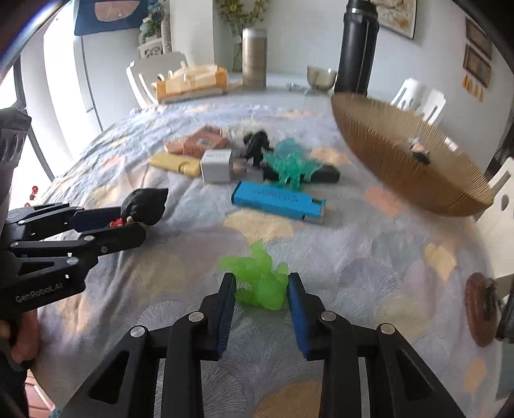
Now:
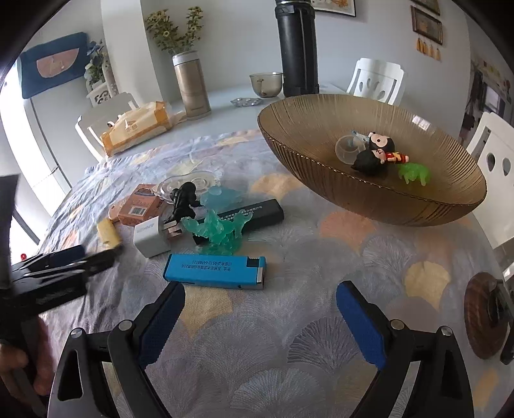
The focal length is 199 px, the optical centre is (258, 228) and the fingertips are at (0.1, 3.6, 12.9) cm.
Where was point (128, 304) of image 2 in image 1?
[183, 216]
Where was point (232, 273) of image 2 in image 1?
[299, 204]
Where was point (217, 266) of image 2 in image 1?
[286, 197]
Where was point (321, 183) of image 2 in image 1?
[381, 153]
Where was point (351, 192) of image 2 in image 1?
[401, 164]
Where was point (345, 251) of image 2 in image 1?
[383, 215]
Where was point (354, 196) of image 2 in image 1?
[402, 169]
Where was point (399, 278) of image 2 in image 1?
[420, 249]
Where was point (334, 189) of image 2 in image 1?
[389, 160]
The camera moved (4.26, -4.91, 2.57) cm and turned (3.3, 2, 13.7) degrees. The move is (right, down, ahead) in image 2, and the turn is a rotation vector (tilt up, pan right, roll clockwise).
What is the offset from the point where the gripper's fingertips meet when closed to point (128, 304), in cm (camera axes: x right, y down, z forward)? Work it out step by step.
In image 1: (183, 216)
Lens distortion: too large to triangulate
Estimated depth: about 13.7 cm
Right of the camera: about -11.5 cm
Down from the camera: about 6.6 cm
Offset = (right, down, depth) - fingertips = (-11.5, 6.6, 13.7) - (0.1, 3.6, 12.9) = (-11.6, 3.0, 0.8) cm
Between the fingers? no
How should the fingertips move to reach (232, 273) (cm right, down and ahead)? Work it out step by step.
In image 1: (299, 204)
Lens distortion: small
Corrected for the turn = (299, 204) rotated by (-3.3, -2, -13.7) degrees = (286, 207)
Parallax in y = 207 - 273 = -66 px
Pixels from centre = 207 - 228 = -21 px
Depth = (focal length * move down - pixels from centre * move ahead) / parallax = (199 * (-4.91) - (-21) * 2.57) / (-66) = (-977.09 - (-53.97)) / (-66) = -923.12 / (-66) = 14.0 cm
Right of the camera = (x - centre x) * depth / focal length = (232 - 258) * 14.0 / 199 = -1.8 cm
Down from the camera = (y - centre y) * depth / focal length = (273 - 228) * 14.0 / 199 = 3.2 cm
Offset = (right, down, depth) - fingertips = (-1.8, 3.2, 14.0) - (0.1, 3.6, 12.9) = (-1.9, -0.4, 1.1) cm
Between the fingers? maybe
